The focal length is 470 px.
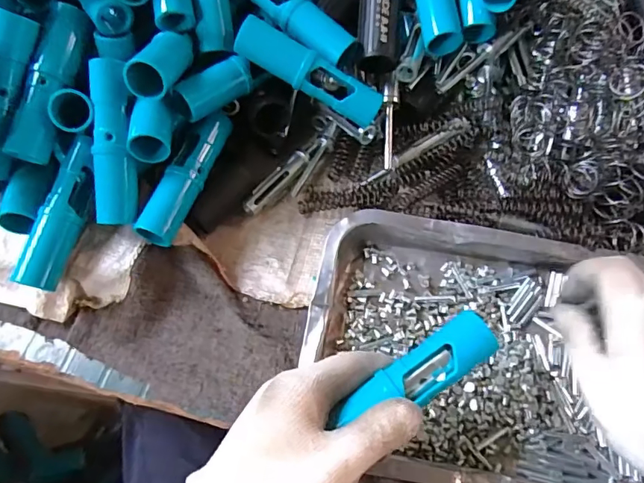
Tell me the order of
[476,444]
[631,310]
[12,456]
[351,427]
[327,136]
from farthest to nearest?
1. [12,456]
2. [327,136]
3. [476,444]
4. [631,310]
5. [351,427]

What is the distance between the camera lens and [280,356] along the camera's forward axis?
14.01 inches

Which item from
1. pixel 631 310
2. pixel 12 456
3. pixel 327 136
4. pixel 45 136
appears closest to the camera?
pixel 631 310

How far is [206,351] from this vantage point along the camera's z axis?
14.45 inches

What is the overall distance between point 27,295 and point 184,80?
212 mm

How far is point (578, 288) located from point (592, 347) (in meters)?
0.038

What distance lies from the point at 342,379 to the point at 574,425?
17.8 centimetres

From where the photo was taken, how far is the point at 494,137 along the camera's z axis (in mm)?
418

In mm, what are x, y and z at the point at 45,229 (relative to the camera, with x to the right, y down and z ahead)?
(-201, -9, 344)

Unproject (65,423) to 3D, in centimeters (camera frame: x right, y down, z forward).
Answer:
(-43.6, 30.9, 79.8)

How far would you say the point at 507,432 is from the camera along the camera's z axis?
320mm

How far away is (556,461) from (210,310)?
0.274 meters

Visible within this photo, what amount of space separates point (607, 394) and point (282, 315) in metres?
0.228

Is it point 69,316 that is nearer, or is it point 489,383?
point 489,383

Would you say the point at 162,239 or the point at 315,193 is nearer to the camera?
the point at 162,239

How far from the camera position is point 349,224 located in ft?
1.183

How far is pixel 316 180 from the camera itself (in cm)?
43.5

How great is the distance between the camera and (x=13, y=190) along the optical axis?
36.3 cm

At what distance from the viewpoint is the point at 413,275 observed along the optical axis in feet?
1.209

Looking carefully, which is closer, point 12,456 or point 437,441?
point 437,441

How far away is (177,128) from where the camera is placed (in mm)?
388

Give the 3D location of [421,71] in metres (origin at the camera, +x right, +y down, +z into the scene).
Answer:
(0.086, -0.148, 0.405)

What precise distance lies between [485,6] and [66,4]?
31.8 cm
